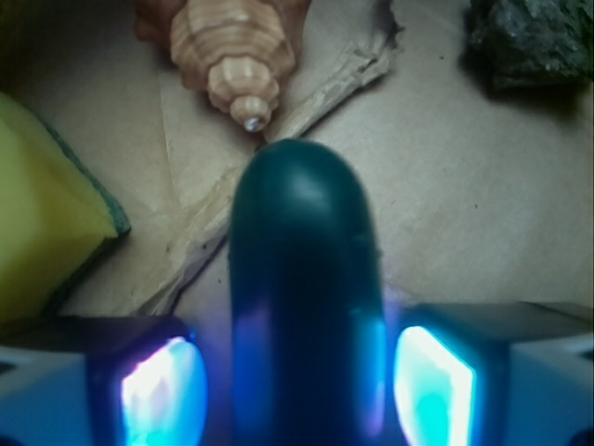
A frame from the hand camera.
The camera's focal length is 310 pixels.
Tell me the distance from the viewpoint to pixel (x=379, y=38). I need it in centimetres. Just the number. 6.3
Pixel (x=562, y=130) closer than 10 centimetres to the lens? Yes
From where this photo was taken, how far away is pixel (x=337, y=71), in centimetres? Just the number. 6.4
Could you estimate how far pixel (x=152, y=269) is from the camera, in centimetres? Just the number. 6.3
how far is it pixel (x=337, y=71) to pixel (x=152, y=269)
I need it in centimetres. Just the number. 5.7
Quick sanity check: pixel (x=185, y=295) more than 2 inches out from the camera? Yes
